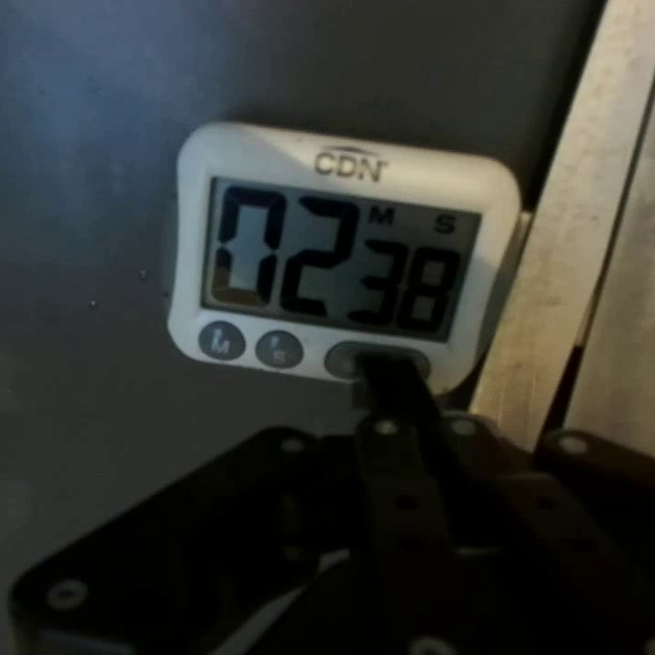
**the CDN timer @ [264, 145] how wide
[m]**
Probably around 0.077m.

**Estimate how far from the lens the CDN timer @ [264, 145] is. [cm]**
It's 15.2cm away.

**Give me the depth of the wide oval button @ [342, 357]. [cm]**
It's about 17.0cm away.

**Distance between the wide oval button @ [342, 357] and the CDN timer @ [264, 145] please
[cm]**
It comes to 5.6cm.

